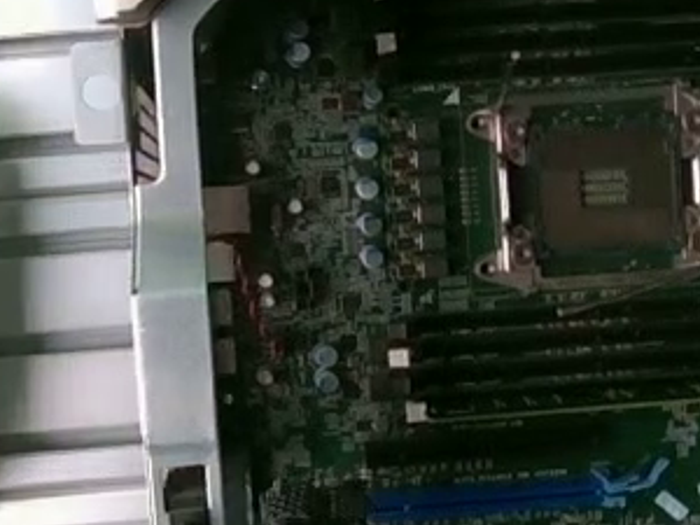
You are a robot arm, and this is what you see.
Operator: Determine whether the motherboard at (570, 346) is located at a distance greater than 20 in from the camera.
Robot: No.
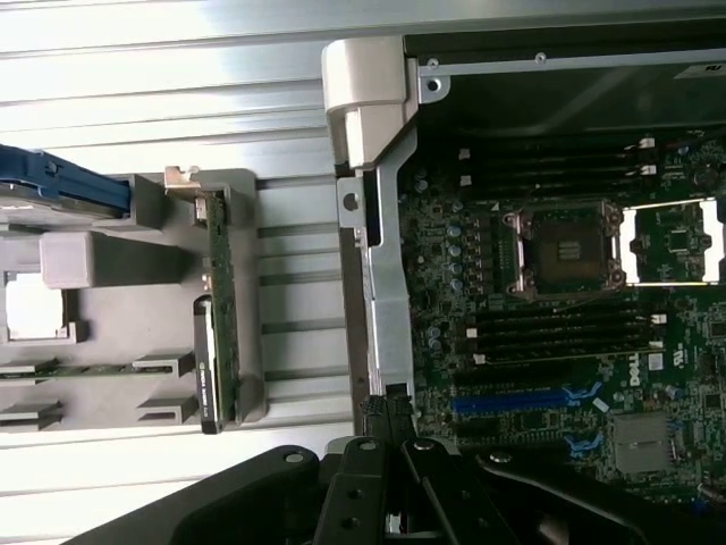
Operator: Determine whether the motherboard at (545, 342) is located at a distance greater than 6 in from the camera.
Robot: Yes.
